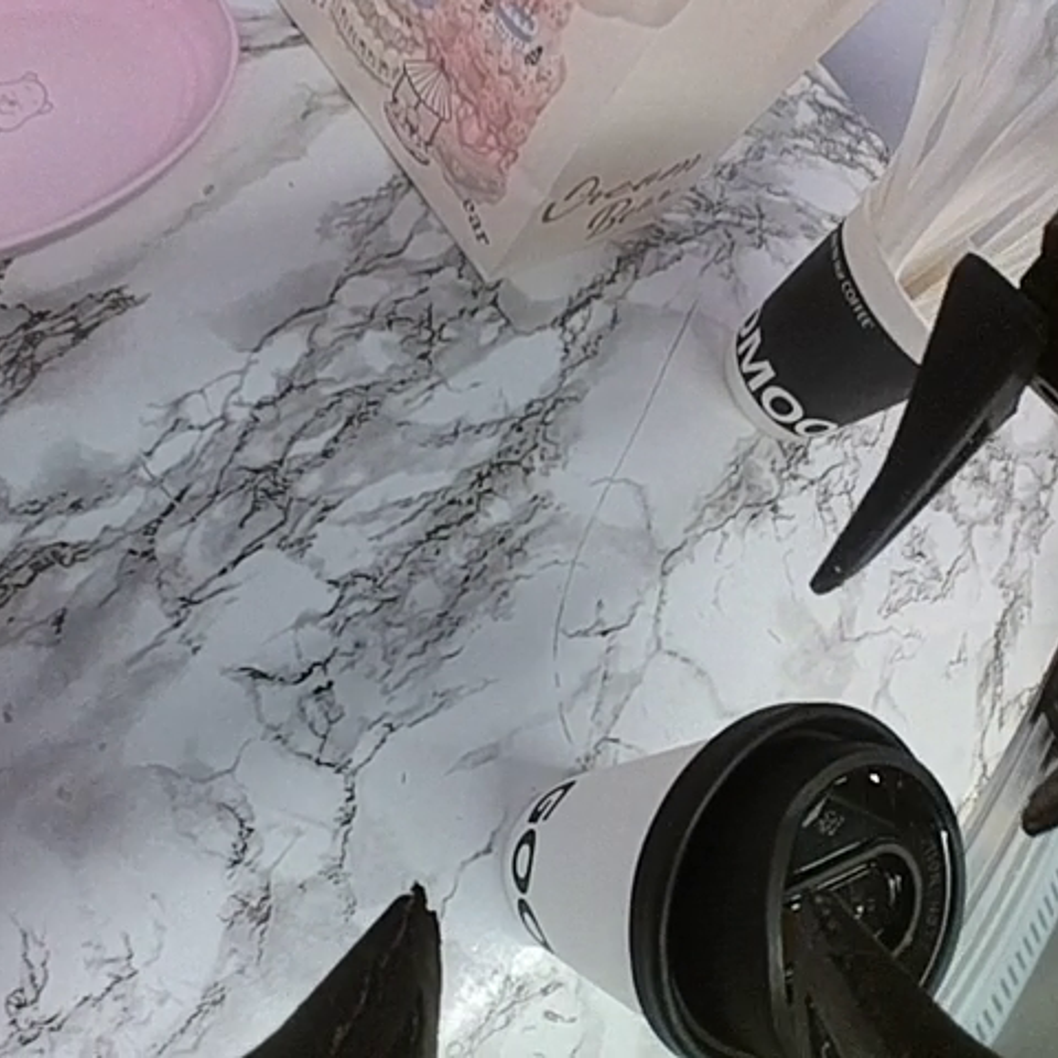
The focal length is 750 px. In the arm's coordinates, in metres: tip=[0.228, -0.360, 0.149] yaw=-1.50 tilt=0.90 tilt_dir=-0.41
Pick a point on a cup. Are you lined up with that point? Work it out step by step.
Cup: at (827, 353)
Where the gripper would land, going straight down: (386, 852)
Offset right in the image ~ 0.142 m
Offset up in the image ~ 0.181 m
Image right, in the arm's axes = (cos(yaw), sin(yaw)) = (cos(-1.50), sin(-1.50)) = (0.071, -0.997)
Image up, in the arm's axes = (-sin(yaw), cos(yaw)) = (0.997, 0.071)
Move = offset right * image right + offset up * image up = 0.142 * (0.071, -0.997) + 0.181 * (0.997, 0.071) = (0.191, -0.129) m
Goal = tip + move = (0.228, -0.360) + (0.191, -0.129) = (0.419, -0.489) m
Length of the move = sqrt(0.191**2 + (-0.129)**2) = 0.230 m
Lined up (within 0.02 m)? 0.230 >= 0.02, so no
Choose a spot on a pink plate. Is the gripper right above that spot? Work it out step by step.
Pink plate: at (38, 111)
Where the gripper would land, going straight down: (386, 852)
Offset right in the image ~ -0.182 m
Offset up in the image ~ 0.249 m
Image right, in the arm's axes = (cos(yaw), sin(yaw)) = (cos(-1.50), sin(-1.50)) = (0.071, -0.997)
Image up, in the arm's axes = (-sin(yaw), cos(yaw)) = (0.997, 0.071)
Move = offset right * image right + offset up * image up = -0.182 * (0.071, -0.997) + 0.249 * (0.997, 0.071) = (0.235, 0.199) m
Goal = tip + move = (0.228, -0.360) + (0.235, 0.199) = (0.463, -0.161) m
Length of the move = sqrt(0.235**2 + 0.199**2) = 0.308 m
Lined up (within 0.02 m)? 0.308 >= 0.02, so no
